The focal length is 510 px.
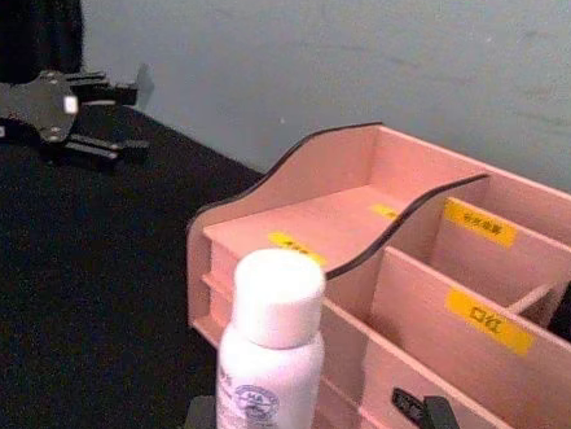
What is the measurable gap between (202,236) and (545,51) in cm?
30.2

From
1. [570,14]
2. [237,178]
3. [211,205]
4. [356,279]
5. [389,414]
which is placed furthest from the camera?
[237,178]

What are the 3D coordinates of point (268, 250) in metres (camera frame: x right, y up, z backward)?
(-0.007, -0.015, -0.210)

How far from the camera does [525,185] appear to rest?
346 mm

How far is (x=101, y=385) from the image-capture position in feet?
1.057

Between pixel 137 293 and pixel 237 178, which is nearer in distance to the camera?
pixel 137 293

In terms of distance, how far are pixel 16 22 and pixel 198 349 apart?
793mm

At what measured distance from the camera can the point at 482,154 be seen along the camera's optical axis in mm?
460

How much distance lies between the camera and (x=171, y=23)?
30.19 inches

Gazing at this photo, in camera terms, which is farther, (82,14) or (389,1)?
(82,14)

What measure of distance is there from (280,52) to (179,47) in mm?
218

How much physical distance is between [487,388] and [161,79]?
704mm

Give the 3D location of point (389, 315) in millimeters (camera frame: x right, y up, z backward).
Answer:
(65, -64, -315)

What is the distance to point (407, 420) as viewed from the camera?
0.242 meters

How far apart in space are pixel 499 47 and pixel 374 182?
0.150 m

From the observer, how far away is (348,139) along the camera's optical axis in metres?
0.418

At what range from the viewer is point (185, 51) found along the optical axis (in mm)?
756

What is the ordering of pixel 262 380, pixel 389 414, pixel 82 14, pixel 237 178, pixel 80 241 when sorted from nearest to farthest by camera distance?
pixel 262 380
pixel 389 414
pixel 80 241
pixel 237 178
pixel 82 14

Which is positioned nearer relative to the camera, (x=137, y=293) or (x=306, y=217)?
(x=306, y=217)

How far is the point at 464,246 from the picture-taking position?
13.07 inches

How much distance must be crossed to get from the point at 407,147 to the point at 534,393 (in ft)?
0.732

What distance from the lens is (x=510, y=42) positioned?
0.421 m

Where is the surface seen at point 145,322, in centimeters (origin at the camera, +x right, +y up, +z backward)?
(-10.6, -8.2, -38.5)
